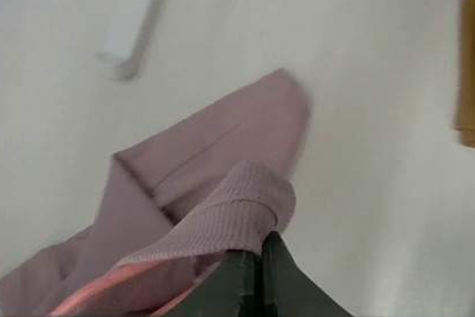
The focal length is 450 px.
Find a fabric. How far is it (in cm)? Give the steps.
Location: (184, 200)
Endpoints: (6, 314), (304, 132)
Span in the image = sqrt((304 - 6)^2 + (314 - 132)^2) = 349 px
Real span: about 31.4 cm
Depth = focal length * real span / span in the image = 450 * 31.4 / 349 = 40.5 cm
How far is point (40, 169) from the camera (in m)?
0.426
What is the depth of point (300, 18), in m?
0.400
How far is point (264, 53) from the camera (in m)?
0.401
